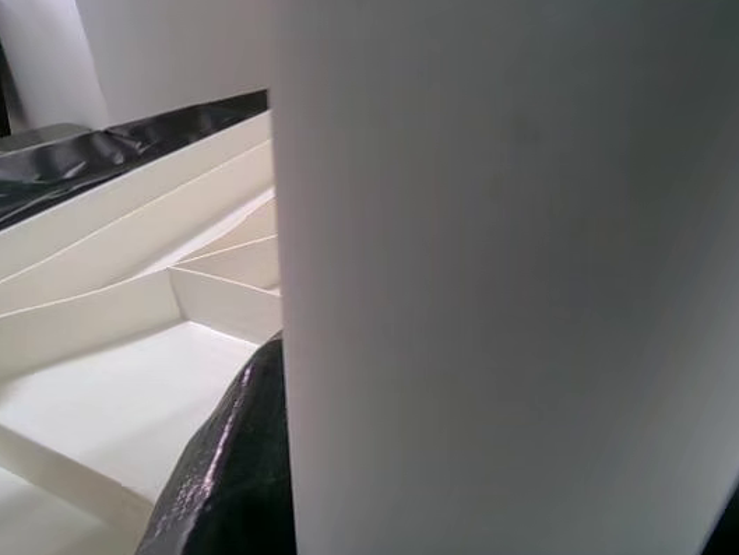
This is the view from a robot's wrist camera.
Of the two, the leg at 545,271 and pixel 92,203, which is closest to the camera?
leg at 545,271
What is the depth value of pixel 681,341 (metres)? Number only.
0.049
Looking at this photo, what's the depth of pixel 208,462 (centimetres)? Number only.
6.1
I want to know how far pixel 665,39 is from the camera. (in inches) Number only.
1.6
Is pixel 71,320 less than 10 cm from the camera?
No
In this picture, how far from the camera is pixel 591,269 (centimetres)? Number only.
4.6
